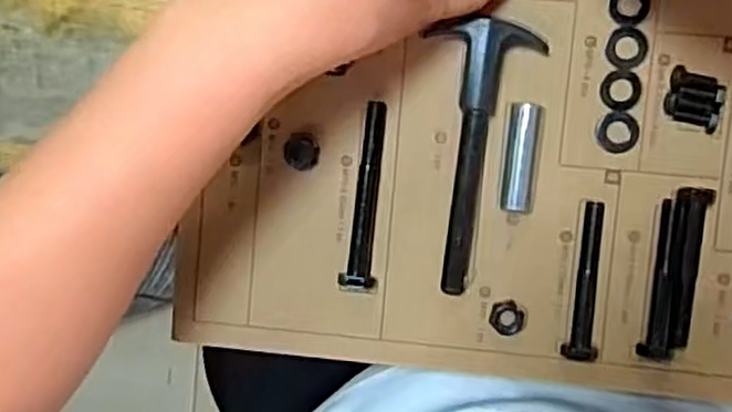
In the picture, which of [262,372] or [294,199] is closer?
[294,199]

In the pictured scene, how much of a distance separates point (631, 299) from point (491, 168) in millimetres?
93

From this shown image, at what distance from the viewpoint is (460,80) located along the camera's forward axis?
0.375 m

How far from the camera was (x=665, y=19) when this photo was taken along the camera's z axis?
36.5cm

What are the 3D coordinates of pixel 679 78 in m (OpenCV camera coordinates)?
(0.145, -0.059, 0.360)

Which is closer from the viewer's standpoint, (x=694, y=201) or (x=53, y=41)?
(x=694, y=201)

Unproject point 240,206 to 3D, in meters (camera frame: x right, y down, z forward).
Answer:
(-0.064, 0.000, 0.393)

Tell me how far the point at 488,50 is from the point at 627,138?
0.264 feet

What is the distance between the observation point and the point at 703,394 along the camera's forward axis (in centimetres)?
37.6

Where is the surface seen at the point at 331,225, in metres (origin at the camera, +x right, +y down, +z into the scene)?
(-0.017, 0.010, 0.390)

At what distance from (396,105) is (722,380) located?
206 millimetres

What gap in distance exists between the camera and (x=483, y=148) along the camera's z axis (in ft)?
1.224

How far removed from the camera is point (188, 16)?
285mm

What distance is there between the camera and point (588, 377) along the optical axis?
380mm

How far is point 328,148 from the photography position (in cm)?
38.7

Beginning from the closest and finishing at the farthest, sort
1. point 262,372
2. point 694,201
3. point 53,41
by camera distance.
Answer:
point 694,201 < point 53,41 < point 262,372

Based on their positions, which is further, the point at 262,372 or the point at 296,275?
the point at 262,372

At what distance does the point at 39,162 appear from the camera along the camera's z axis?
284mm

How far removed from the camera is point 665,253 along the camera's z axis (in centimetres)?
36.9

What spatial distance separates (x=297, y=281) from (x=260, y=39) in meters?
0.147

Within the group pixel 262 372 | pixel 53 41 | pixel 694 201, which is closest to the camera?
pixel 694 201

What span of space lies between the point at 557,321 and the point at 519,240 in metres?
0.044

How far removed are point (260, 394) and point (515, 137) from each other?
0.253 m
